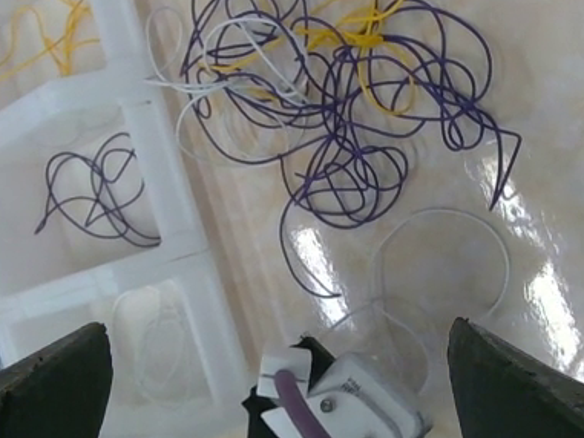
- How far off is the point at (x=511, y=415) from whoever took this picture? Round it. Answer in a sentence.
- It's roughly 11 centimetres from the lens.
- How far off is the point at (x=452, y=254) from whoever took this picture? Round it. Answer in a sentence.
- It's roughly 35 centimetres from the lens.
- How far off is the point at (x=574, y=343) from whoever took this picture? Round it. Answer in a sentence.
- It's roughly 32 centimetres from the lens.
